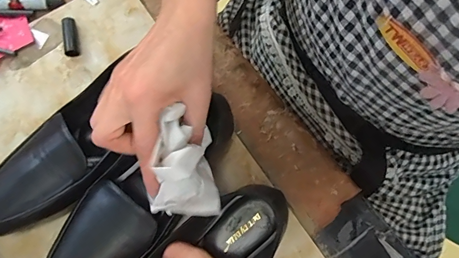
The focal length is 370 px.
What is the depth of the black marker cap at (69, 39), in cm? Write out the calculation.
Opposite edges: (68, 17), (72, 56)
Physical span ≈ 4.6 cm
Apparent span = √((72 - 68)² + (56 - 17)²) = 39 px
Depth = focal length · physical span / apparent span = 370 · 4.6 / 39 = 43.6 cm
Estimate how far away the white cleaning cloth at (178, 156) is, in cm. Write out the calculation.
Opposite edges: (183, 104), (178, 214)
Physical span ≈ 8.9 cm
Apparent span = √((183 - 178)² + (214 - 104)²) = 110 px
Depth = focal length · physical span / apparent span = 370 · 8.9 / 110 = 29.9 cm
